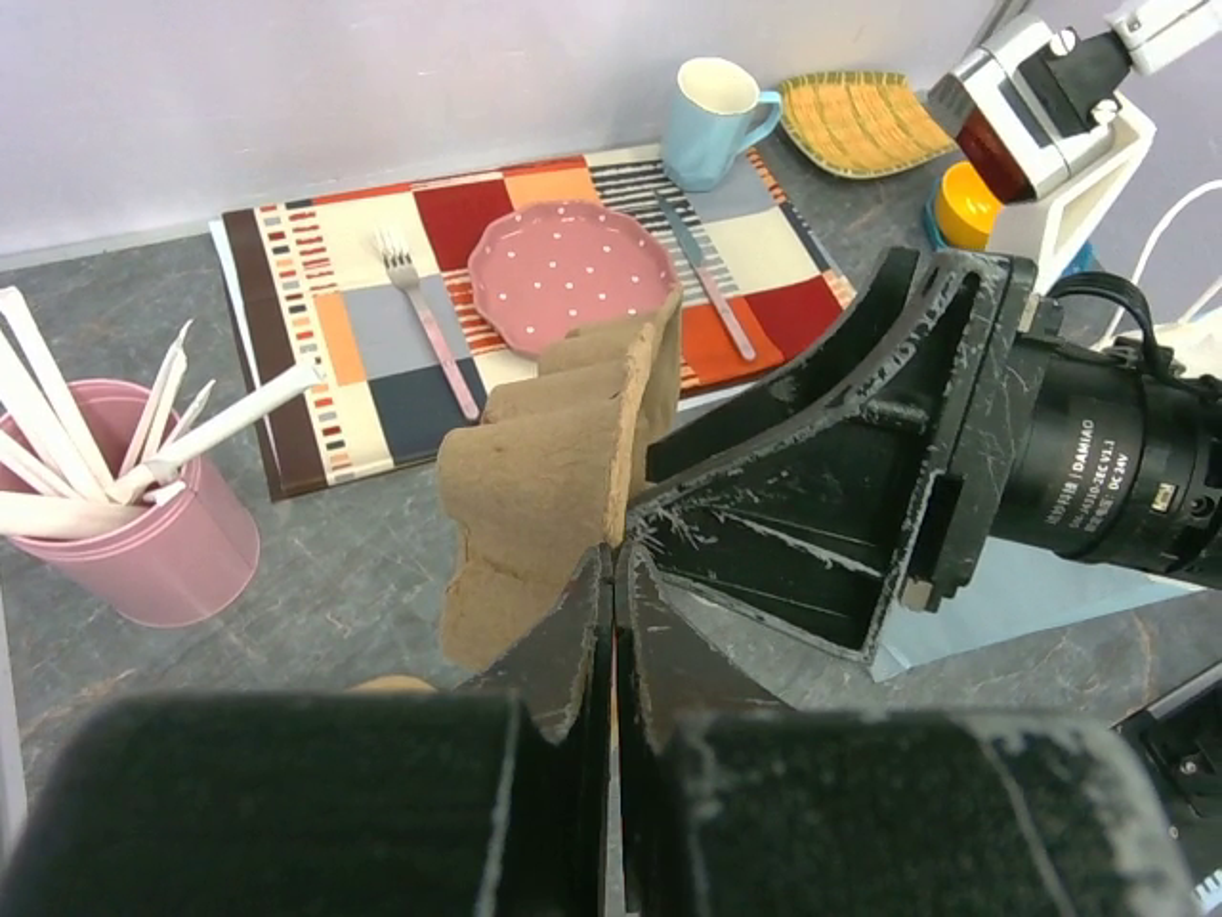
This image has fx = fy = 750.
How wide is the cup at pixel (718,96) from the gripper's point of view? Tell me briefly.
The width across the cup at pixel (718,96) works out to 11.6cm.
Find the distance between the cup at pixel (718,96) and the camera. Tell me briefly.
The cup at pixel (718,96) sits 75.1cm from the camera.
